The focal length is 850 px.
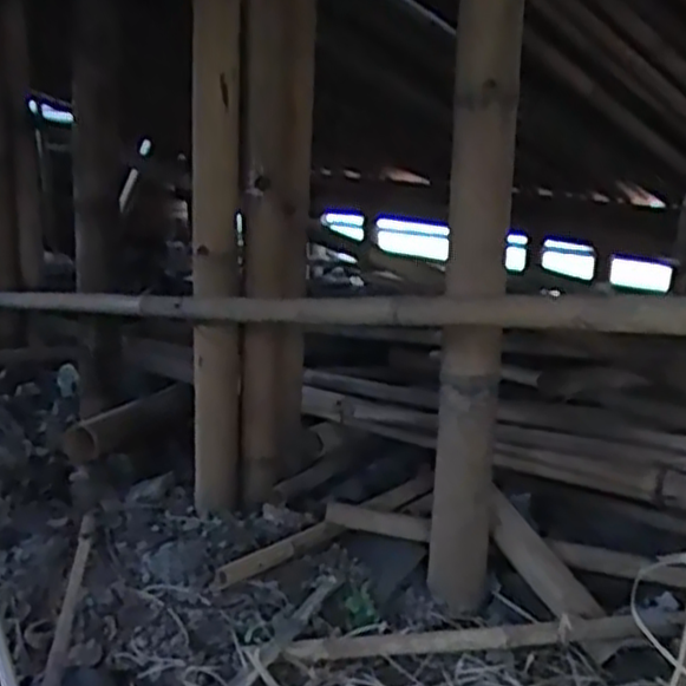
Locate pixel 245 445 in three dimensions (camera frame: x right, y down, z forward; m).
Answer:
(-0.192, 0.201, 1.664)

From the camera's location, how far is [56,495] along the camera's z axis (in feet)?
5.597

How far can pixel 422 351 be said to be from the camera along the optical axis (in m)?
2.406

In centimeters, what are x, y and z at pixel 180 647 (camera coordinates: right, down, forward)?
(-24.6, 46.0, 128.1)

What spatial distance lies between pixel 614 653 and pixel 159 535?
80.5 centimetres

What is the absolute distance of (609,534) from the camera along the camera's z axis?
1.778 m

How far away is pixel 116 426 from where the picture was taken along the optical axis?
1992 millimetres

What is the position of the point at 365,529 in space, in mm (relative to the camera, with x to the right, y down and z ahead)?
(41, 339, 1548)

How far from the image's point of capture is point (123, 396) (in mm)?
2337

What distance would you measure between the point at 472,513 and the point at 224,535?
451 mm

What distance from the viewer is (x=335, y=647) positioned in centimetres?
128.6

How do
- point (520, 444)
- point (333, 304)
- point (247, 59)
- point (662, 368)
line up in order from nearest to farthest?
point (333, 304)
point (247, 59)
point (520, 444)
point (662, 368)

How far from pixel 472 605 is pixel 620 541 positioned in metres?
0.505

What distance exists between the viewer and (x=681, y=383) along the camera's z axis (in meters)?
1.944

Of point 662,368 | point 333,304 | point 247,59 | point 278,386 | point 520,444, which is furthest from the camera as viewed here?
point 662,368

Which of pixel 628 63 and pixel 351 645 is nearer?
pixel 351 645

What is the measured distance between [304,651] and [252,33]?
37.49 inches

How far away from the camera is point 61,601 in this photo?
1.347m

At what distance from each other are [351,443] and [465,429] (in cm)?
51.3

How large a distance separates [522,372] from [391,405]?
0.961 ft

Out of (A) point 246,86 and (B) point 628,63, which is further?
(B) point 628,63

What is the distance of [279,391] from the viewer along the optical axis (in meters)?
1.711

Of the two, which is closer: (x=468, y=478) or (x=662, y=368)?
(x=468, y=478)
